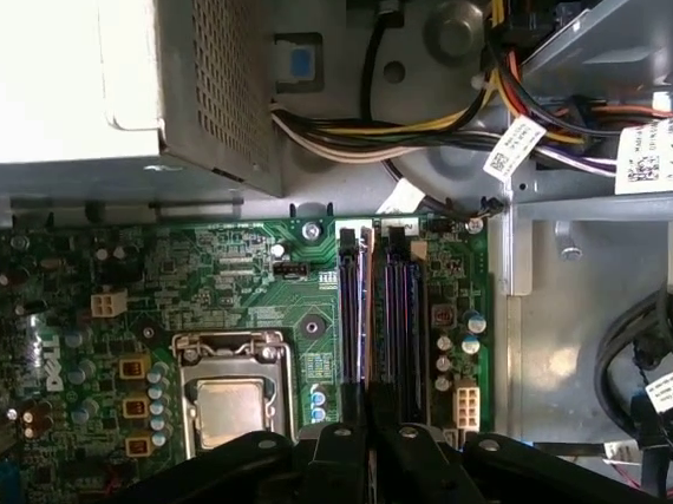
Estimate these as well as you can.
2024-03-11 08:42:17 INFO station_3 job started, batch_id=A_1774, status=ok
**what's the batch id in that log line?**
A_1774

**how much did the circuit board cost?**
can't tell from a photo

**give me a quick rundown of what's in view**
it's the inside of an opened metal computer case, with a green circuit board on the left and a metal box with a perforated side above it. bundles of colored wires with white labels run along the top and right. a black gripper reaches in from the bottom, near the long slots on the board.

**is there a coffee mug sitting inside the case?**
no, there's no mug in there.

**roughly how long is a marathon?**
about 42.2 km

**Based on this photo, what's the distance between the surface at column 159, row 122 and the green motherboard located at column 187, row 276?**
approx 0.154 metres

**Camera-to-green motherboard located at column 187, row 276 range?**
It's about 0.210 metres away.

